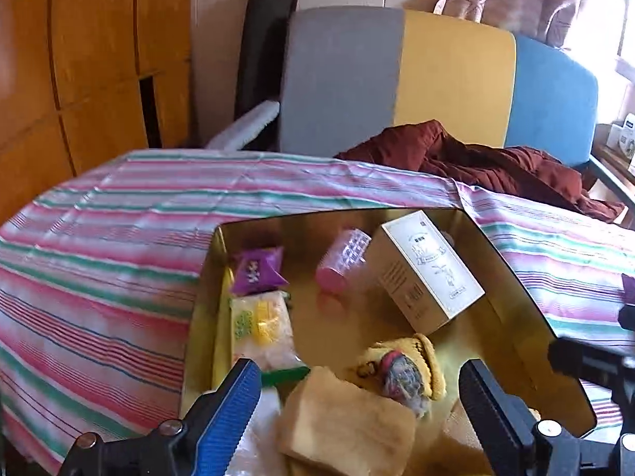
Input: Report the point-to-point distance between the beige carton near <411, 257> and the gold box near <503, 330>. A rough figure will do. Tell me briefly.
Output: Roughly 127 mm.
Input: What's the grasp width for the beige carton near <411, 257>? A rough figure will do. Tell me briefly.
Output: I'd estimate 68 mm.
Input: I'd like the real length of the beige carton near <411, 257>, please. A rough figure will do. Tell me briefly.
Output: Best guess, 95 mm.
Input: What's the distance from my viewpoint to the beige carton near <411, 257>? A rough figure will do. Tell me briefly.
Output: Close to 255 mm.
